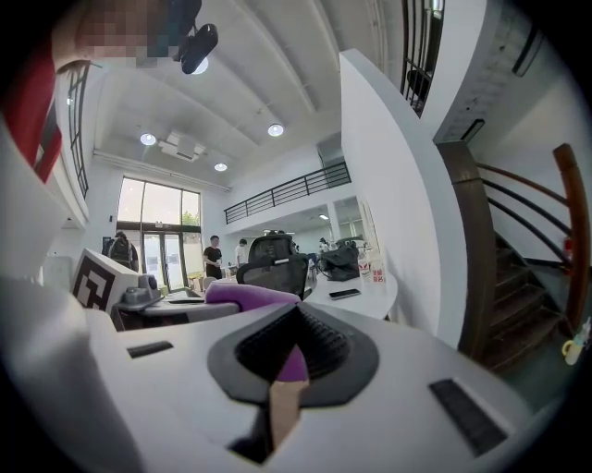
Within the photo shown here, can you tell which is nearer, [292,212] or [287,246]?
[287,246]

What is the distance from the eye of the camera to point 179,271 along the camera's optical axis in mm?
4319

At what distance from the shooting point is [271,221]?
5279mm

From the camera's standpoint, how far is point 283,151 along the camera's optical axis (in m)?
5.022

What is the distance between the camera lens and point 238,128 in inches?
168.80

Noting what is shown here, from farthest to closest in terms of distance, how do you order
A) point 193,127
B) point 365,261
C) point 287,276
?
point 193,127
point 287,276
point 365,261

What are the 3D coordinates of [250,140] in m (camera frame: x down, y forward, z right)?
(-3.773, 4.926, -1.828)

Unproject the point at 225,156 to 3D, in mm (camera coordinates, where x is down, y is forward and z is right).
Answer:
(-3385, 5311, -3079)

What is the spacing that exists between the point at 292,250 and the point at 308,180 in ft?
13.929

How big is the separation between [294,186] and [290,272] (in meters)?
4.479

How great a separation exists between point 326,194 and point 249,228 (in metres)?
3.506

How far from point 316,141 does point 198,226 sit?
5797 millimetres

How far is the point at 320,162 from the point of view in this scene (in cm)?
447.9

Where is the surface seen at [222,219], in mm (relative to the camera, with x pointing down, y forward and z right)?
(-645, 6096, -3413)

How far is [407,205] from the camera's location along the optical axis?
505mm

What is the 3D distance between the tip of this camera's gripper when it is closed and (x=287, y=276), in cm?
80.9

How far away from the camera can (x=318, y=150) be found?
181.40 inches

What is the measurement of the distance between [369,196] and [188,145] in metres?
6.468

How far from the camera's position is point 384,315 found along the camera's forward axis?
1.292ft

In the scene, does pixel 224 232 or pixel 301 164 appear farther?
pixel 224 232

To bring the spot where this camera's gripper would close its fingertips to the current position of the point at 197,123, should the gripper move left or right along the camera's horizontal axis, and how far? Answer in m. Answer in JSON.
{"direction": "left", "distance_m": 3.444}

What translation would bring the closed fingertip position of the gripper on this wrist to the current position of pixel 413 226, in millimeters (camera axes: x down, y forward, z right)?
(-80, 384, 512)

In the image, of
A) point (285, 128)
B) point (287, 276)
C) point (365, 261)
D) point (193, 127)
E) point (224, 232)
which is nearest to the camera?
point (365, 261)

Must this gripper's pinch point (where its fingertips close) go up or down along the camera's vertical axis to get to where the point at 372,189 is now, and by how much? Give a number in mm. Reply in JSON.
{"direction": "up", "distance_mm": 492}

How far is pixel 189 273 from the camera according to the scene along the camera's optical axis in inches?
178.47

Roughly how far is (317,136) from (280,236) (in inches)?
201.99

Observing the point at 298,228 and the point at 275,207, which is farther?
the point at 298,228
